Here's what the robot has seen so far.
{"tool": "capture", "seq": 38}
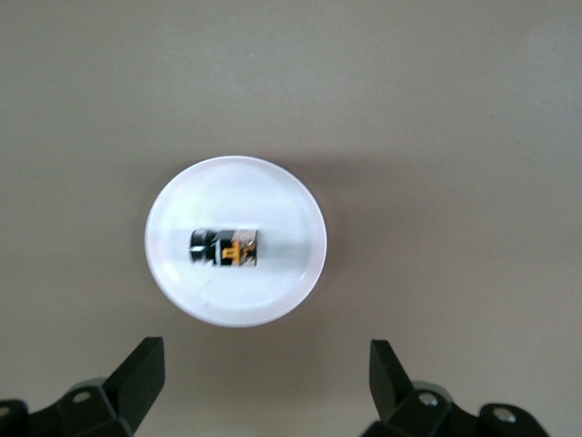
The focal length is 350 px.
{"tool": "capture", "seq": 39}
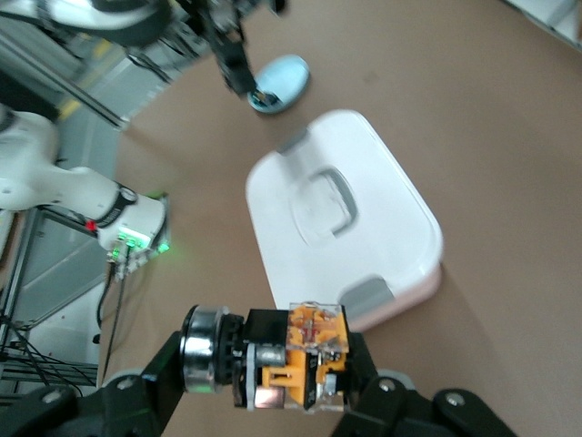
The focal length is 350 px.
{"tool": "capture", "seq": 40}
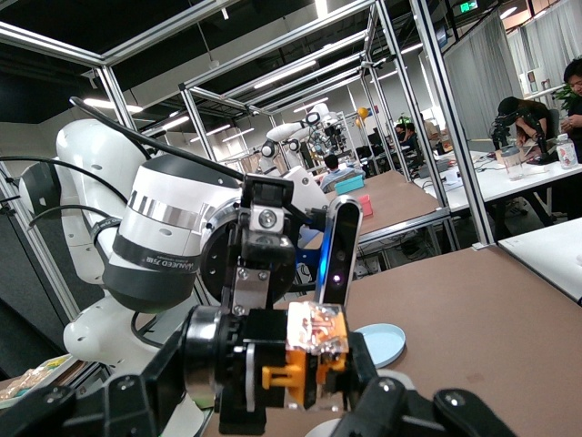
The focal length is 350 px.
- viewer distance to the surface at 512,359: 0.718 metres
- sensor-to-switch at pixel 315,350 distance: 0.130 metres
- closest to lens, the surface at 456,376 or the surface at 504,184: the surface at 456,376
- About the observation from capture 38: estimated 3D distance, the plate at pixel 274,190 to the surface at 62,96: 0.222 metres
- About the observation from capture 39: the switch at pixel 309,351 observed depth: 0.131 metres
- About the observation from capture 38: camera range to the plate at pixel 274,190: 0.365 metres
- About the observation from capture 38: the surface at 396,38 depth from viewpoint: 0.335 metres
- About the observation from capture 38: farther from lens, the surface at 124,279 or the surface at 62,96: the surface at 124,279
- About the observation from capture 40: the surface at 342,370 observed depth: 0.131 metres
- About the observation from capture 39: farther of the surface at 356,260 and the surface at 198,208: the surface at 198,208
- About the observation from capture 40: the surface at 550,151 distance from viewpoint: 2.069 metres
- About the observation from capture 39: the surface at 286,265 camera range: 0.507 metres
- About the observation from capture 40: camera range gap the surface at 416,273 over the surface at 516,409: 0.664 metres
